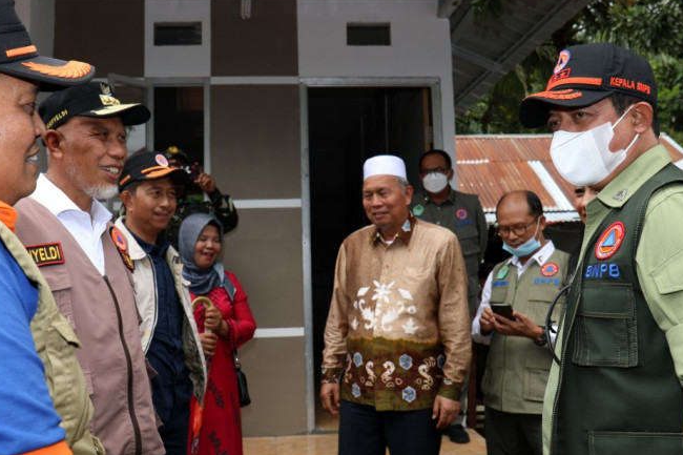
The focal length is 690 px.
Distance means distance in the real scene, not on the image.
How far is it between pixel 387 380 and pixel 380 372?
0.18ft

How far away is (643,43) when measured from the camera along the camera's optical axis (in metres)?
10.3

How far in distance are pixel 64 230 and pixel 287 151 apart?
13.1 ft

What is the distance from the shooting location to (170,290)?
11.0ft

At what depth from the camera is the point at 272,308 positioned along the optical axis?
6.03m

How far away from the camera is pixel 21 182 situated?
1.27 metres

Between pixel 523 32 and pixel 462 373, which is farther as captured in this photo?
pixel 523 32

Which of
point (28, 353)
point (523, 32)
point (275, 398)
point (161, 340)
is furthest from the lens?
point (523, 32)

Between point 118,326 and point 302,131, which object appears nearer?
point 118,326

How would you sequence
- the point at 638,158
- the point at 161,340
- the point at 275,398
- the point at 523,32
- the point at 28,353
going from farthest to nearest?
the point at 523,32
the point at 275,398
the point at 161,340
the point at 638,158
the point at 28,353

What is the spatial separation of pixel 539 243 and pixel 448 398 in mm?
1056

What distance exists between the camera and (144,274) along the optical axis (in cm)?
307

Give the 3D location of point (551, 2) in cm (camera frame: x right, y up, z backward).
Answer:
(189, 203, -630)

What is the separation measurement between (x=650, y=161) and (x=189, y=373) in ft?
7.62

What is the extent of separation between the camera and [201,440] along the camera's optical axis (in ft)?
13.3

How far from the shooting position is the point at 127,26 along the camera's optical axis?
6.13 m

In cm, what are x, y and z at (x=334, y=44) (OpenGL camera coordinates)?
(-6, 167, -630)

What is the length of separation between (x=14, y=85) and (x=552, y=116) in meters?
1.65

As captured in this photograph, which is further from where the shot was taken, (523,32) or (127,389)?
(523,32)

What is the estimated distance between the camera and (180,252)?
4.48 m

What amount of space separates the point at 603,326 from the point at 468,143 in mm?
19901

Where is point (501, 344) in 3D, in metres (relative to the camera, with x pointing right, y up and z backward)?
(0.90, -0.66, -3.94)

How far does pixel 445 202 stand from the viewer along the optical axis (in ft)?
19.5
